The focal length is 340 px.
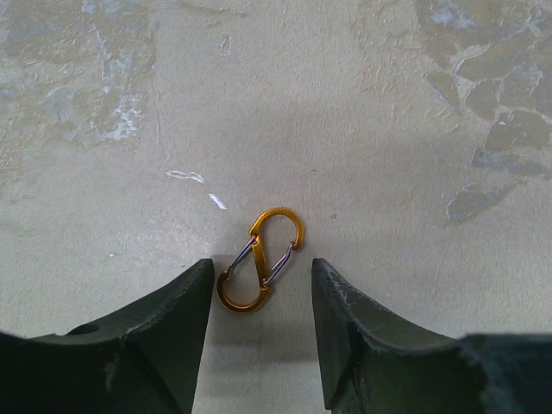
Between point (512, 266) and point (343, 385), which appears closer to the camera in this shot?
point (343, 385)

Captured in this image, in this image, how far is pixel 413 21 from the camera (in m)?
0.156

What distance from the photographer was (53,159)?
15.6 centimetres

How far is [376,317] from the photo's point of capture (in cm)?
8.2

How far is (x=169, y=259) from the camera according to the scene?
0.154 m

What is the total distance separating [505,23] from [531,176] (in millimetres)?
72

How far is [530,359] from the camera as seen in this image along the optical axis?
0.102ft

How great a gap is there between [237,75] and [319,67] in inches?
1.51

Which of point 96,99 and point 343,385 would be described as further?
point 96,99

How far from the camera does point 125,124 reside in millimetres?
156

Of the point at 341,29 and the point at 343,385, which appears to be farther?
the point at 341,29

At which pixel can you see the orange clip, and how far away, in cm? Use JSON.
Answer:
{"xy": [259, 272], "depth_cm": 15.2}

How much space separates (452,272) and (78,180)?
178 mm

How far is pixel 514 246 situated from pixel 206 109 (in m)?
0.155

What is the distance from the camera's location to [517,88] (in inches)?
6.07

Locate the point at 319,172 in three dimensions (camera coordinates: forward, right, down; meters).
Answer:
(0.154, 0.018, -0.017)

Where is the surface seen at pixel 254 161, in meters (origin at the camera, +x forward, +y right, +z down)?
(0.155, -0.012, -0.022)

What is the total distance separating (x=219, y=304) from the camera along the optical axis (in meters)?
0.153
